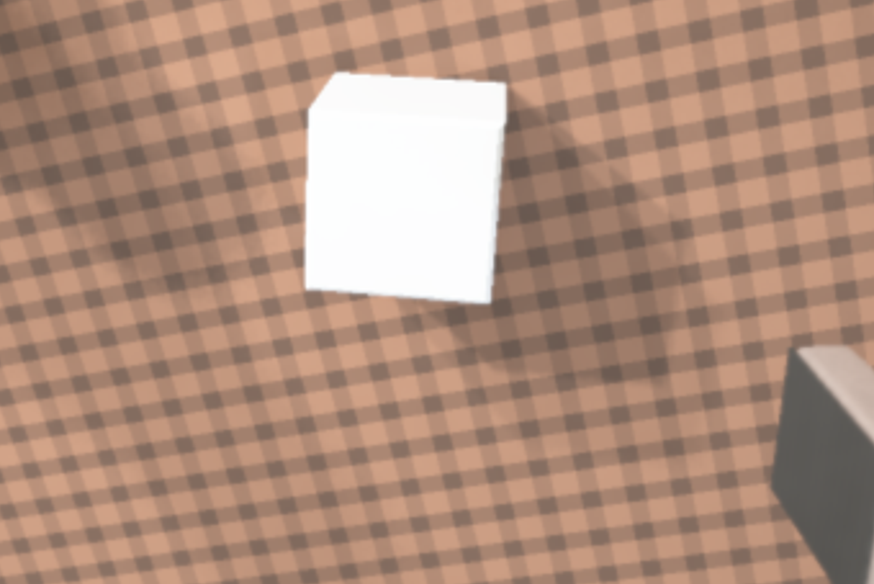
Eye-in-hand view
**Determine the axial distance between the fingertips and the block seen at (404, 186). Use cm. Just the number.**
6.8

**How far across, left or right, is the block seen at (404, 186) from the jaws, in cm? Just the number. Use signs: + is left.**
-1.2

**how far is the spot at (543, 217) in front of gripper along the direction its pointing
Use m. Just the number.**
0.096

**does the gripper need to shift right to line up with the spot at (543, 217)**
Yes.

